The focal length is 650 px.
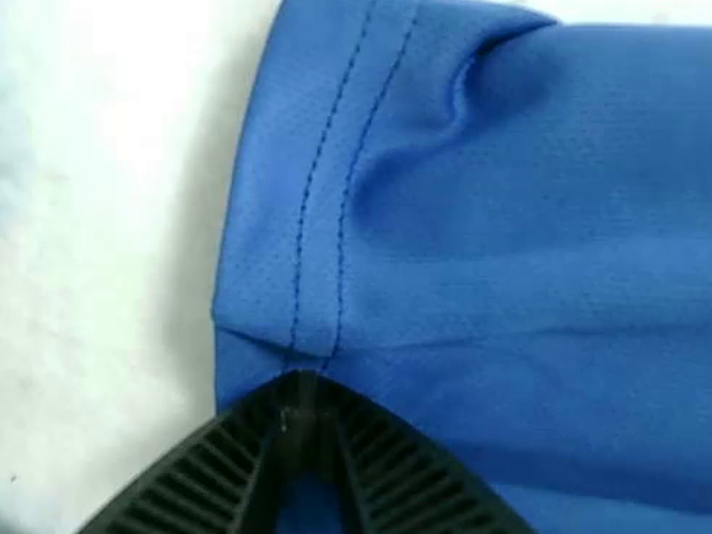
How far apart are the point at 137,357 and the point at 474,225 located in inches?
2.72

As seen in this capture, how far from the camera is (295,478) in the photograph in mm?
118

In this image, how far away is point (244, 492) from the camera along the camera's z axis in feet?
0.308

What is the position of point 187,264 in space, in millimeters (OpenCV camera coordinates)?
(-32, 0, 125)

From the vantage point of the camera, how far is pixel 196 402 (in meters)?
0.126

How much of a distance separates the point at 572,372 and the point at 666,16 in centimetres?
6.5

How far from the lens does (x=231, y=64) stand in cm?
12.2

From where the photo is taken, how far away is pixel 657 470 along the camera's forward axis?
12.1cm

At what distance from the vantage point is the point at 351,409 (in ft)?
0.372

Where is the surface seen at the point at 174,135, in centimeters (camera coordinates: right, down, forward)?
(-3.4, -2.4, 12.3)

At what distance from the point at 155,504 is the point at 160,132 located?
0.067 meters

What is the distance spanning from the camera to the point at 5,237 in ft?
0.411

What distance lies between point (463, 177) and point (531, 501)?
0.064m

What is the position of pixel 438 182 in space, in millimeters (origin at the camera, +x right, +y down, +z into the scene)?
(15, -15, 119)

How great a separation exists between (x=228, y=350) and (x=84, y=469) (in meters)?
0.039

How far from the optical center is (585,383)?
12.0 cm

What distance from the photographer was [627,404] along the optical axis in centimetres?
11.9

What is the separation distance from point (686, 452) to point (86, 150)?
12.4 cm
